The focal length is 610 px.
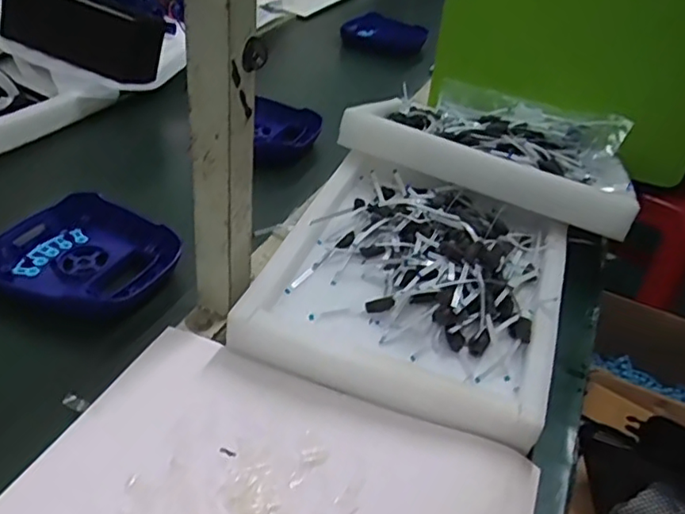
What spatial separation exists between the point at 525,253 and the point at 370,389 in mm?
266

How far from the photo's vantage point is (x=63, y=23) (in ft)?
3.035

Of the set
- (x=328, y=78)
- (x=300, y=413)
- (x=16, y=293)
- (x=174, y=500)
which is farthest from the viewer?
(x=328, y=78)

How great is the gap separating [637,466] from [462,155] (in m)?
0.374

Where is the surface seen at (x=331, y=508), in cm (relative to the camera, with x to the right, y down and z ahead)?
(-0.9, 19.1, 46.0)

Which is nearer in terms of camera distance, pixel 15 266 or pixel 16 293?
pixel 16 293

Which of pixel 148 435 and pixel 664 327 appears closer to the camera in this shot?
pixel 148 435

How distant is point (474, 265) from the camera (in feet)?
2.007

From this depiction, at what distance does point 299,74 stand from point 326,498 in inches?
44.79

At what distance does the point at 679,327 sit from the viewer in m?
1.389

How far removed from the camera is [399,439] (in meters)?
0.508

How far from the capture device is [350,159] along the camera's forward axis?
75.2 cm

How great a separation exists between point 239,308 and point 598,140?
0.612 meters

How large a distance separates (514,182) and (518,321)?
20.3cm

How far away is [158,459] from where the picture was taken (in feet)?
1.573

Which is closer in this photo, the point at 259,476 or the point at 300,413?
the point at 259,476

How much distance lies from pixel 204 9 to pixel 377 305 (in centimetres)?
30.9

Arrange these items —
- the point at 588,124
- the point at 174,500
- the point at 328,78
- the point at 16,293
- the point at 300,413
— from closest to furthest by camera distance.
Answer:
1. the point at 174,500
2. the point at 300,413
3. the point at 16,293
4. the point at 588,124
5. the point at 328,78

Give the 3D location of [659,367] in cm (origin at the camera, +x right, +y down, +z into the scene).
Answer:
(76.7, 26.8, 147.2)

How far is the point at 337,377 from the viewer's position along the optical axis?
1.775 feet

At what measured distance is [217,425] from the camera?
51.1cm

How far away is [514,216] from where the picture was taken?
2.322 ft

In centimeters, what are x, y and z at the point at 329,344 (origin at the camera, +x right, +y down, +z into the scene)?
(-1.2, 7.8, 53.9)
